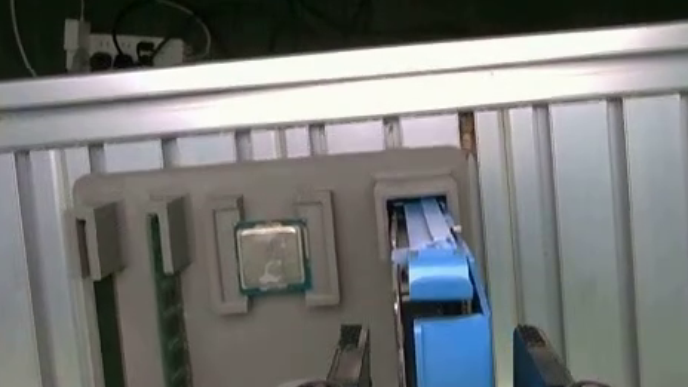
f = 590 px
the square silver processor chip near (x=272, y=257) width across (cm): 3.5
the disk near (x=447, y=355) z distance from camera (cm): 15.6
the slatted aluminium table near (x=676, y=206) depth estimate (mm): 317
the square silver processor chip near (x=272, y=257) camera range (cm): 29.4
